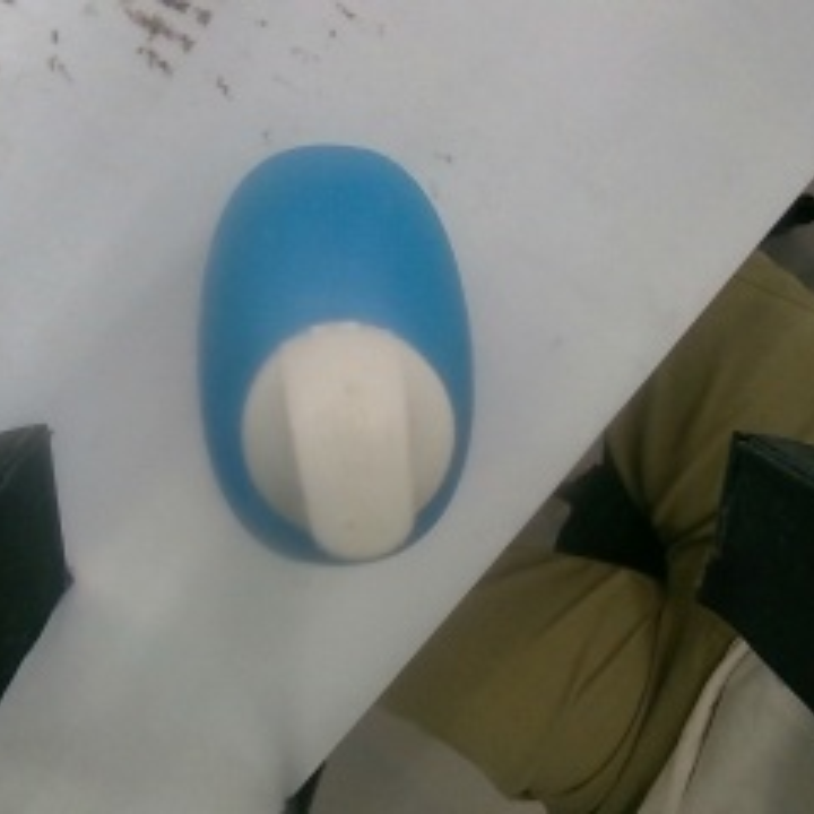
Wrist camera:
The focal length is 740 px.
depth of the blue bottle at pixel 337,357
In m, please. 0.108 meters
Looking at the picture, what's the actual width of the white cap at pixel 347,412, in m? 0.032 meters
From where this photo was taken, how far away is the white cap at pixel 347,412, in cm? 10.5 centimeters
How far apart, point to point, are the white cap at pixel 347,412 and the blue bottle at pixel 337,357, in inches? 0.3 inches
